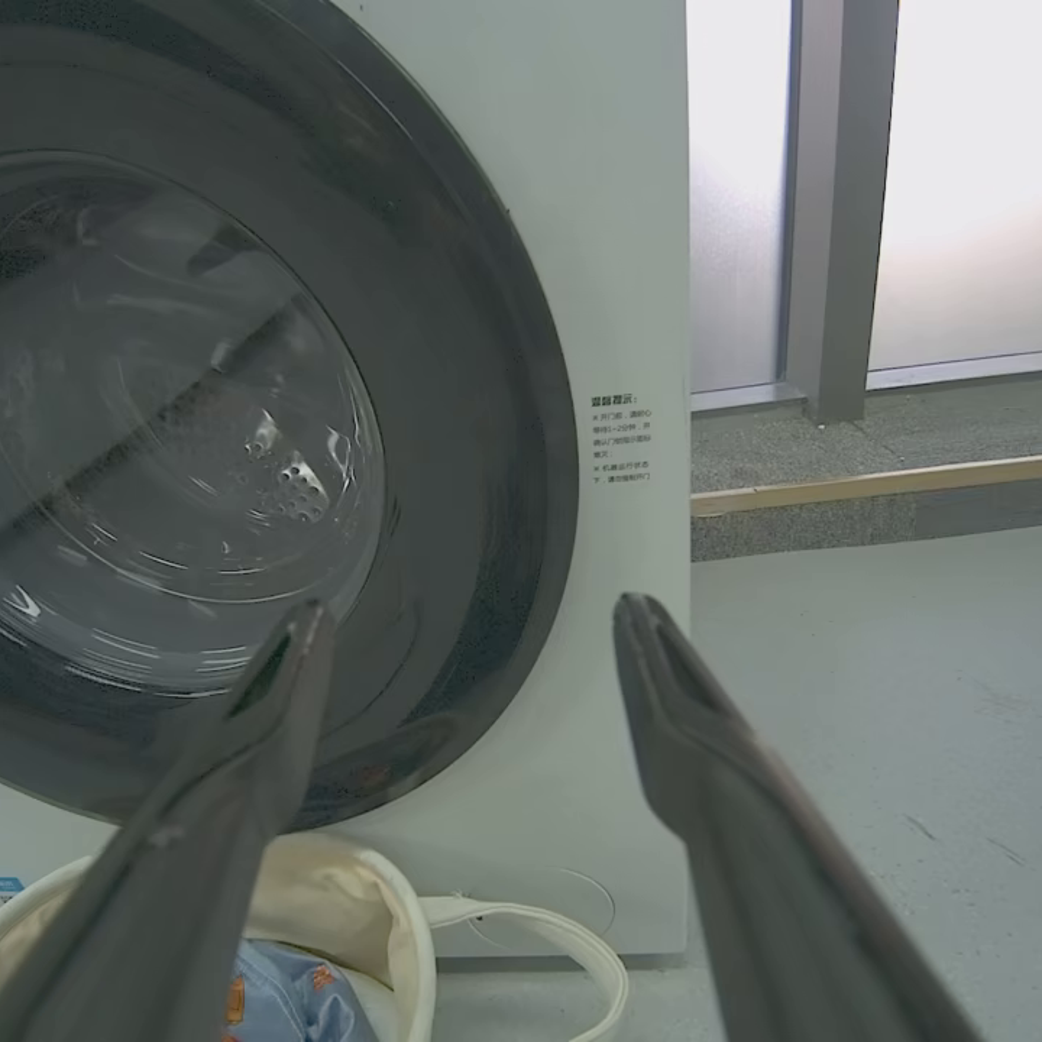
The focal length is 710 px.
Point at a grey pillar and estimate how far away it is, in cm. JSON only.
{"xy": [831, 201], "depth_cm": 111.9}
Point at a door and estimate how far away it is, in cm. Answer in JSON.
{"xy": [476, 479], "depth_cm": 34.1}
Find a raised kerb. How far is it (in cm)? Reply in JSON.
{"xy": [999, 471], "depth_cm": 103.1}
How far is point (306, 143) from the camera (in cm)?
28.5
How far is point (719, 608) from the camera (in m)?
1.002
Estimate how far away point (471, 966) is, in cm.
57.8
